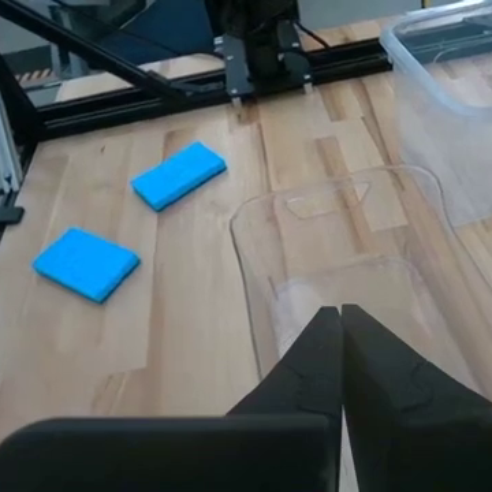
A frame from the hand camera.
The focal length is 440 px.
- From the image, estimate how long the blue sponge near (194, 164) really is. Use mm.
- It comes to about 105 millimetres.
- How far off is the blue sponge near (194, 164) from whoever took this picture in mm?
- I'd estimate 550 millimetres.
